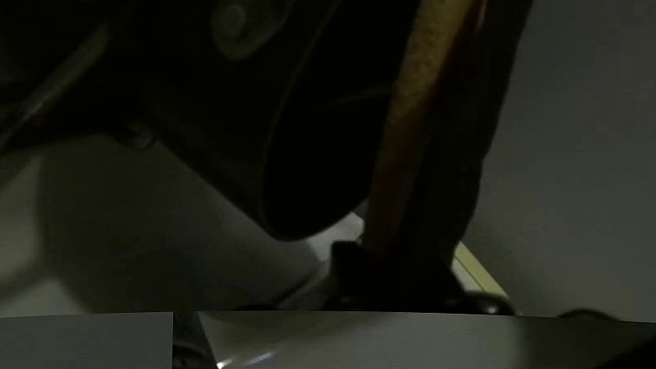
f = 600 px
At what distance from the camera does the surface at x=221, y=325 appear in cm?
It's roughly 11.4 cm from the lens.
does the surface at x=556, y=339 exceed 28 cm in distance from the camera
No.
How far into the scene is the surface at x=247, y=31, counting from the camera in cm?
Approximately 18.1 cm.
